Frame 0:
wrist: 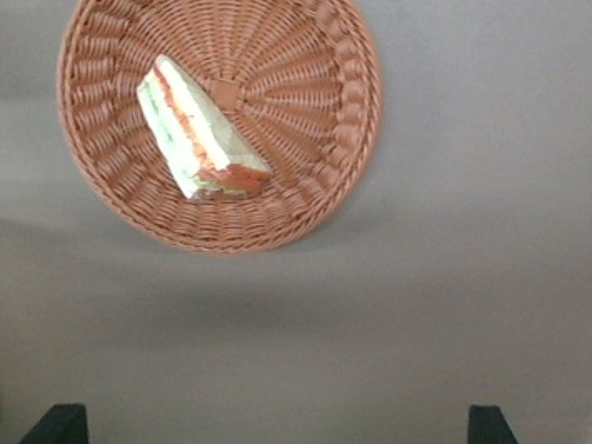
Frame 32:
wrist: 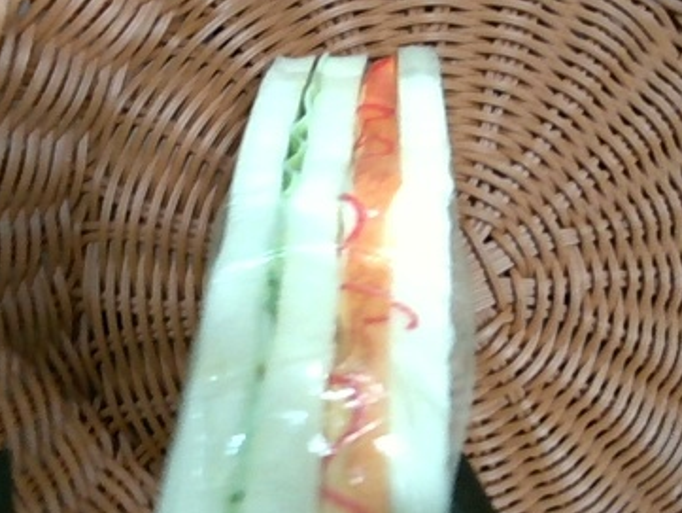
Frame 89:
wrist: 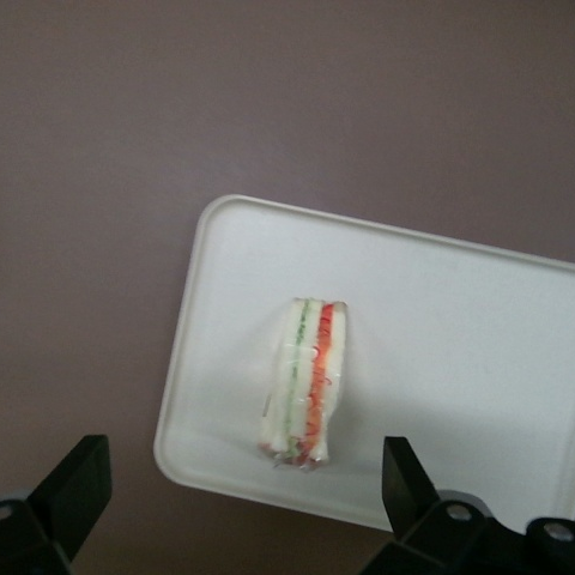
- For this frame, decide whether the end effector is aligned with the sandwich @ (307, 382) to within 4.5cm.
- No
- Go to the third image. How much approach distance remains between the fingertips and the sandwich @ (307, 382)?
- About 18.8cm
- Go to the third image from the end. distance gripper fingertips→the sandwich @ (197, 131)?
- About 42.2cm
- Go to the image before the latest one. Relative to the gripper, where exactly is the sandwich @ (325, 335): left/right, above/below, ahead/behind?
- Right by 2.1cm, then up by 3.3cm, then back by 0.9cm
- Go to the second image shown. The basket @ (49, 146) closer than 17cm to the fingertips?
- Yes
